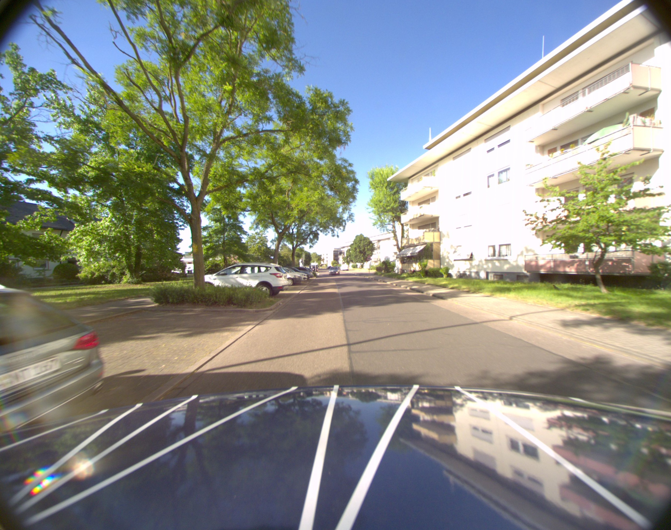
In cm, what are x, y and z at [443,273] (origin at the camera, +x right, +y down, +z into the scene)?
(942, 53, 2082)

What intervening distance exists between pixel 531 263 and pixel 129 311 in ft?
67.2

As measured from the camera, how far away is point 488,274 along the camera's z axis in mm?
18694

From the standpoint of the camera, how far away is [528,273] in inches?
587

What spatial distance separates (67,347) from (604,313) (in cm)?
1077

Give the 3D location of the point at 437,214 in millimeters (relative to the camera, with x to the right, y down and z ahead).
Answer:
(9974, -5234, 23410)

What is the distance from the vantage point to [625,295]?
29.6 feet

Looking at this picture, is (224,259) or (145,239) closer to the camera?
(145,239)

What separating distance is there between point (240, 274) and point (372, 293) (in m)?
7.00

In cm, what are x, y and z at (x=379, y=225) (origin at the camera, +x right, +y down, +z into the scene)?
(553, -541, 3028)

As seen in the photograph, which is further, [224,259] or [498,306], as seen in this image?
[224,259]

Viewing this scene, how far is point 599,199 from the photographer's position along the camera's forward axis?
8656 millimetres

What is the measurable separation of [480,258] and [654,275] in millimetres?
9769

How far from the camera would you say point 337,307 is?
9.19 m

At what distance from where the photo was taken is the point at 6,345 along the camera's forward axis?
1.95 meters

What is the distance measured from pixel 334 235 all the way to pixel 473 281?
76.9ft

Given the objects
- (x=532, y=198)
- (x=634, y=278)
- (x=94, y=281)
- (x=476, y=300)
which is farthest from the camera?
(x=94, y=281)

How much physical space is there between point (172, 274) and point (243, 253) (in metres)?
9.12

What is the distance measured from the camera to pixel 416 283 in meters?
19.1

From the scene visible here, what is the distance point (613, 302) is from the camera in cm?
777

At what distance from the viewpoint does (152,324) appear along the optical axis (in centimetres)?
688

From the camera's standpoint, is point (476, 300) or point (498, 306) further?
point (476, 300)

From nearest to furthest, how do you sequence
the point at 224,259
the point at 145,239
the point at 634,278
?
the point at 634,278, the point at 145,239, the point at 224,259
